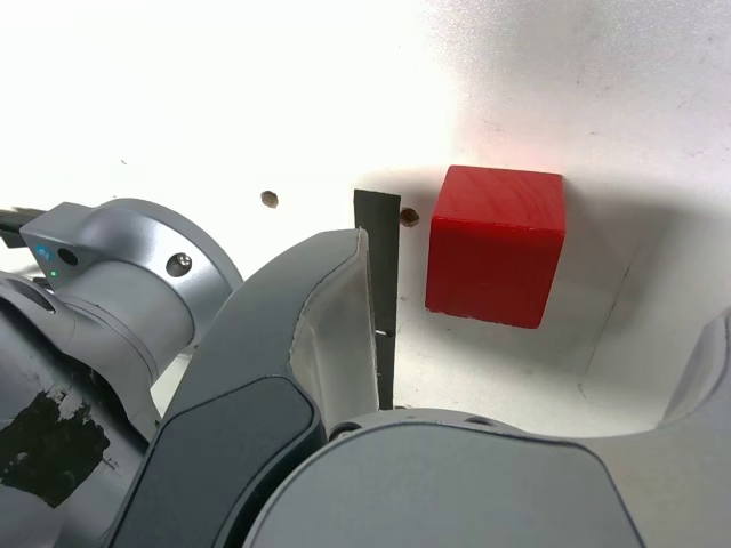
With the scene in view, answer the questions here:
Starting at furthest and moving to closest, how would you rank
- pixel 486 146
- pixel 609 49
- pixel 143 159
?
1. pixel 143 159
2. pixel 486 146
3. pixel 609 49

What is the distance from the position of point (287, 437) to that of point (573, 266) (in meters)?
0.150

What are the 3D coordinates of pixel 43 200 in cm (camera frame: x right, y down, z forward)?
(-18.0, -4.2, 25.1)

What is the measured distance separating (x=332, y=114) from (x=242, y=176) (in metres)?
0.054

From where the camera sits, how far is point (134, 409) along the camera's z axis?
0.656 feet

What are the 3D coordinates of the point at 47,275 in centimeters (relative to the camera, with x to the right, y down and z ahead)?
(-17.1, 0.1, 24.1)

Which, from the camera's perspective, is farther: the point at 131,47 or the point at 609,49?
the point at 131,47

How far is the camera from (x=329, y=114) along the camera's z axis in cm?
17.0

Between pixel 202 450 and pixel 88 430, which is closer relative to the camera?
pixel 202 450

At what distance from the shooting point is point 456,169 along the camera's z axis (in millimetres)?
164

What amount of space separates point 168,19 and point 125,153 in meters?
0.072

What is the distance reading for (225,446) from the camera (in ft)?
0.215

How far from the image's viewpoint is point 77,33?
18.1cm

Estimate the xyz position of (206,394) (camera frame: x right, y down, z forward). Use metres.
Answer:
(-0.026, 0.020, 0.074)

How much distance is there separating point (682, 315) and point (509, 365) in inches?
3.00

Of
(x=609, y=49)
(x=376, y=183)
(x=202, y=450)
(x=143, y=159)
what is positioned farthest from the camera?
(x=143, y=159)

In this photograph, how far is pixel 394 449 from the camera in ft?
0.194

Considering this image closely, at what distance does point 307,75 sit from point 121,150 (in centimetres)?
10.7

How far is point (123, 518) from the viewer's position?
0.059 m

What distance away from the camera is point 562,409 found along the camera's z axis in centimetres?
22.9

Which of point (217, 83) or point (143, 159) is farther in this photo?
point (143, 159)

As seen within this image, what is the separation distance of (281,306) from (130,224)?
16.7 cm

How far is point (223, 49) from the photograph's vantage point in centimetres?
16.7
